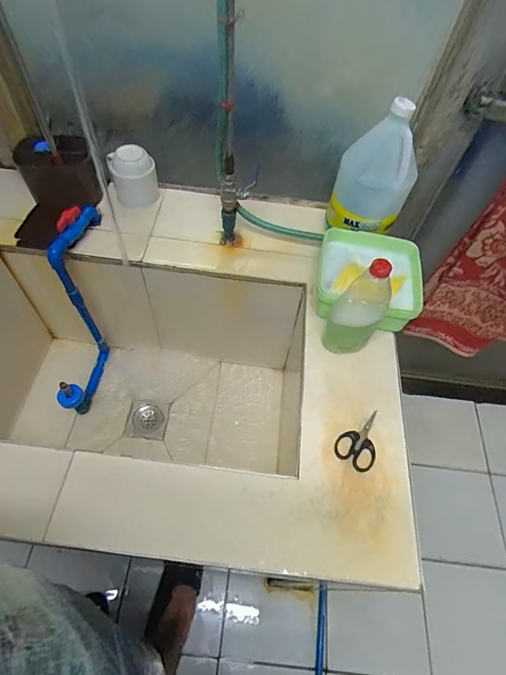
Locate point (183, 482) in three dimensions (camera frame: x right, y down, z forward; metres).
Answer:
(-0.107, 0.223, 0.605)

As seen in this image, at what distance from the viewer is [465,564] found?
140.5cm

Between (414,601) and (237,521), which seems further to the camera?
(414,601)

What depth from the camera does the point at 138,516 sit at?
578 millimetres

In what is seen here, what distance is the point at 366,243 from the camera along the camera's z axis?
2.675 ft

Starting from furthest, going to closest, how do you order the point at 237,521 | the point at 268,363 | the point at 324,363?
the point at 268,363
the point at 324,363
the point at 237,521

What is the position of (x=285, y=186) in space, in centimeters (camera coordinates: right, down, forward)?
(8.3, -38.1, 98.6)

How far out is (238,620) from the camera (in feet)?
4.055

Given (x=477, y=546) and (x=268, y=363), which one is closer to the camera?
(x=268, y=363)

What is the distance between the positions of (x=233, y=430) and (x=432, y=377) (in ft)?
3.125

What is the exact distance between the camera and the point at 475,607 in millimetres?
1333

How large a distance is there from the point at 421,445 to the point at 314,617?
0.724m

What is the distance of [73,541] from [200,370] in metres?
0.615

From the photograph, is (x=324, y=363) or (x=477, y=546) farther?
(x=477, y=546)

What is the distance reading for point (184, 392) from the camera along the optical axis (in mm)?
1085

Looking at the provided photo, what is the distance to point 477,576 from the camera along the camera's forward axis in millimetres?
1388

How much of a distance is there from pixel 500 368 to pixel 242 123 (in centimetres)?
138.1

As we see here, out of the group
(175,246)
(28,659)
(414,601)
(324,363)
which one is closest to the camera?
(28,659)

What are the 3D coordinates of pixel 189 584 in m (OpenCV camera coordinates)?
(-0.182, 0.707, 1.125)

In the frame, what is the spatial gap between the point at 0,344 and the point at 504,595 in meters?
1.834

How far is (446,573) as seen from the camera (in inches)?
54.27

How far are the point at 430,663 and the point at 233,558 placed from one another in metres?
1.132

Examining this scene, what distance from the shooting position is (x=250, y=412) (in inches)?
42.25
